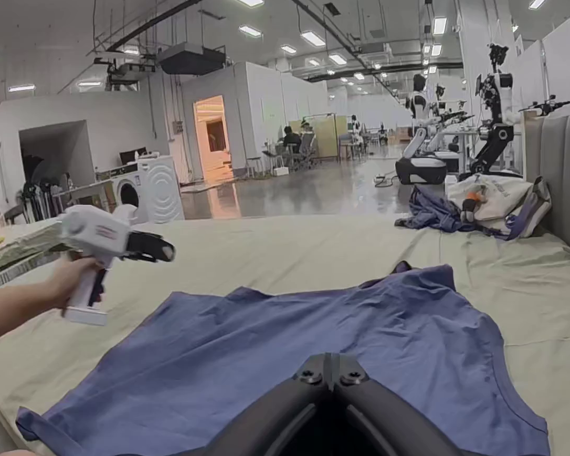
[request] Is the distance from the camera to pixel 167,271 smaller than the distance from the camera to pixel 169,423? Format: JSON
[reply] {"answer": false}
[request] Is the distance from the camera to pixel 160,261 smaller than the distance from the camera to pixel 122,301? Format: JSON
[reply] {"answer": false}
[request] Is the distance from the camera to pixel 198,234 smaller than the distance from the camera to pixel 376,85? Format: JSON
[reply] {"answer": true}
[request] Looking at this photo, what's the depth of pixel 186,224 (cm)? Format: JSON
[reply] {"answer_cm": 143.1}
